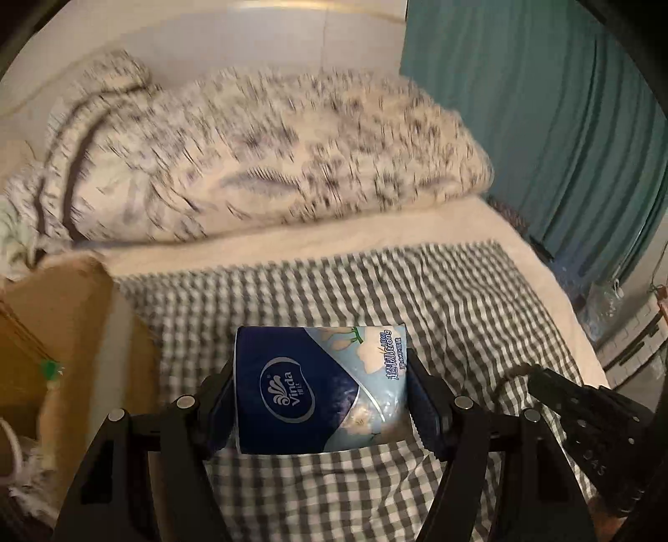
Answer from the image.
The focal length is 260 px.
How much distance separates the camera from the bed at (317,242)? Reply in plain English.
It's roughly 16.0 inches from the lens.
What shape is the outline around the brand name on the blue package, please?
An oval.
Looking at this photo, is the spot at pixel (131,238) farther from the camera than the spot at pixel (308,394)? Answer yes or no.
Yes
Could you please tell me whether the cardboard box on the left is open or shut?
It is open.
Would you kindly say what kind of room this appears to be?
It appears to be a bedroom.
